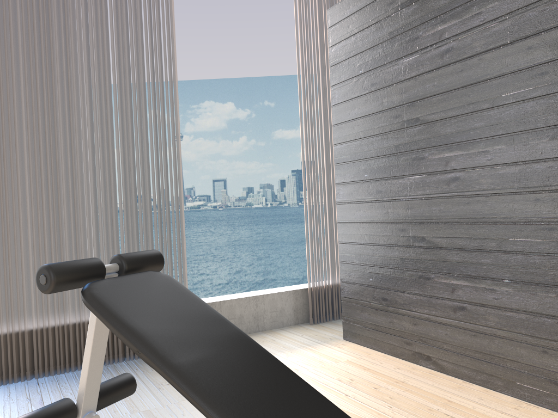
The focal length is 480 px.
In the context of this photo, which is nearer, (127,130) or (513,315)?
(513,315)

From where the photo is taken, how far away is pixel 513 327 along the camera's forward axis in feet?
6.82

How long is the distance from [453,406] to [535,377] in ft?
1.17

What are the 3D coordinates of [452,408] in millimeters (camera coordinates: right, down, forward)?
(724, 833, 2015)

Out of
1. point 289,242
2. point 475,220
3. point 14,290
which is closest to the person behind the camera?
point 475,220

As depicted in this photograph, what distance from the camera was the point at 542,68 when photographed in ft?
6.30

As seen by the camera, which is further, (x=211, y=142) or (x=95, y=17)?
(x=211, y=142)

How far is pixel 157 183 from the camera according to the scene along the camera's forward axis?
119 inches

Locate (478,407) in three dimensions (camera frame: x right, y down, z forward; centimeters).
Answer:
(83, 83, 201)

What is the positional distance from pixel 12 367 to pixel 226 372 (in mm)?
1945

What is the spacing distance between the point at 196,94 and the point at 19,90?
3075 centimetres

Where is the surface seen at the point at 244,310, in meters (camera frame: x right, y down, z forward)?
(-0.24, 0.71, 3.38)

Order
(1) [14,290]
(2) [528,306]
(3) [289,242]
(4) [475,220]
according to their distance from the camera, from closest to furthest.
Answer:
(2) [528,306]
(4) [475,220]
(1) [14,290]
(3) [289,242]

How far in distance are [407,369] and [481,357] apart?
42 cm

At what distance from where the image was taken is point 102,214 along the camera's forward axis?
2.85 metres

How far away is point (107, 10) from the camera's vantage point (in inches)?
115

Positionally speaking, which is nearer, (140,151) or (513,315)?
(513,315)

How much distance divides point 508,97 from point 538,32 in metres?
0.27

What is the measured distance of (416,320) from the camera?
2.57 meters

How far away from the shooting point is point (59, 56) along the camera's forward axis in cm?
275

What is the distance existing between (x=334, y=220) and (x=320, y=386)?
5.27ft

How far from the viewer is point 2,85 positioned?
2.61 metres

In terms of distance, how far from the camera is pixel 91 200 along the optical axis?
111 inches
